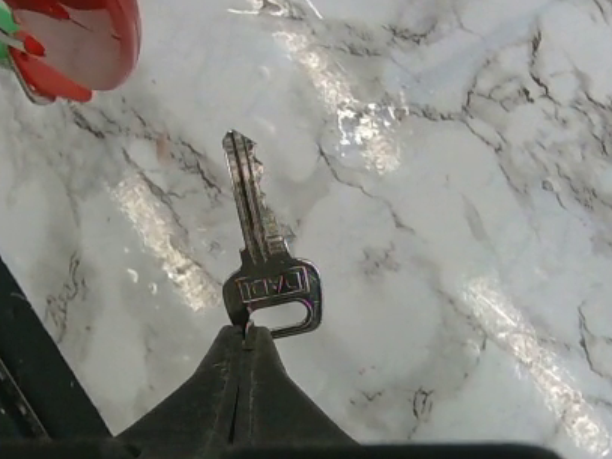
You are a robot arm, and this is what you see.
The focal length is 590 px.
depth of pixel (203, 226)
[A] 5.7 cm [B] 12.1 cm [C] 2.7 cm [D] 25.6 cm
D
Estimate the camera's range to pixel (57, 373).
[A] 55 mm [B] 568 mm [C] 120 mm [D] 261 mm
D
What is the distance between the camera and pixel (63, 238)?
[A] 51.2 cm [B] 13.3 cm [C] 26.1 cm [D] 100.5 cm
C
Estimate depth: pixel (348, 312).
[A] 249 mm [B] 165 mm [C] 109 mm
A
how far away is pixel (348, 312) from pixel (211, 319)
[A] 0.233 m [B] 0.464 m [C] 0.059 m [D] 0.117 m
C
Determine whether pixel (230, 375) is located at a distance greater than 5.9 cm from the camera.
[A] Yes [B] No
A
